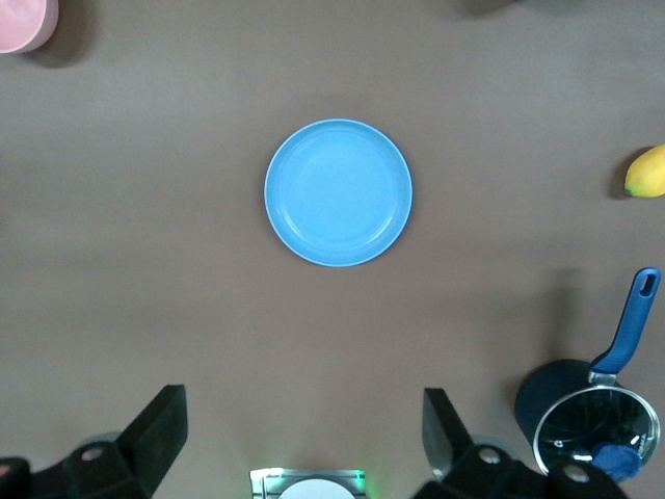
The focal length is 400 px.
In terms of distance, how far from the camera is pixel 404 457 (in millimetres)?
656

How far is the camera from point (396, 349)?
611 mm

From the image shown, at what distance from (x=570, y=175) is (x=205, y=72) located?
51.0 centimetres

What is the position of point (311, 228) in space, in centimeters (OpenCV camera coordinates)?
(-3.3, -3.2, 56.3)

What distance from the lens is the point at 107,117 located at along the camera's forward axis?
0.542 metres

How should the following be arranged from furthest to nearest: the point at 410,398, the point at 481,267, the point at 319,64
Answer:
the point at 410,398
the point at 481,267
the point at 319,64

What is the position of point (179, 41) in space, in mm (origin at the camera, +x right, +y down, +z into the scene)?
(-202, -272, 517)

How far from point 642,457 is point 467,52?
22.98 inches

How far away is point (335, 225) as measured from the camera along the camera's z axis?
562 millimetres

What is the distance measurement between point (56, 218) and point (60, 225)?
0.034 feet

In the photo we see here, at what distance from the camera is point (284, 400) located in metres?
0.636

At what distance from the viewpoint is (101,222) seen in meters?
0.576

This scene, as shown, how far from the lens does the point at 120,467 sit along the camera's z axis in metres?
0.103

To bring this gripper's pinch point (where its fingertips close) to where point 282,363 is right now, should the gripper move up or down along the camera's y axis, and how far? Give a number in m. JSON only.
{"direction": "down", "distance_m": 0.113}

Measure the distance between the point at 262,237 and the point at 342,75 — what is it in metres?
0.244

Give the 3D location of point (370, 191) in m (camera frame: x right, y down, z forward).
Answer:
(0.048, -0.081, 0.550)

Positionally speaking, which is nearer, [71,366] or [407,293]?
[407,293]

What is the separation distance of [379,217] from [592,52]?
34.2cm

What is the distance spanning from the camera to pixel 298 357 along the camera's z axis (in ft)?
2.027

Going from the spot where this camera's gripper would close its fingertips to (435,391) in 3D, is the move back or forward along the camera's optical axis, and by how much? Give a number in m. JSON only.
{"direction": "back", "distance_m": 0.023}

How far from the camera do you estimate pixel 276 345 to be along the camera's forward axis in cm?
61.5

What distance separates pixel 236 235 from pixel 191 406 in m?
0.294

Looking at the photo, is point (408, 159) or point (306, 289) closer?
point (408, 159)

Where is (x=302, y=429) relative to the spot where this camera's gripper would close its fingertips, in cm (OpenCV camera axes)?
(-4.1, 22.9, 48.4)

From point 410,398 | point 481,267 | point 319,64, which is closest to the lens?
point 319,64

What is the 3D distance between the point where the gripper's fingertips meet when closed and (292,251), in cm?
42.1

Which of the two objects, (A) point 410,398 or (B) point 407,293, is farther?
(A) point 410,398
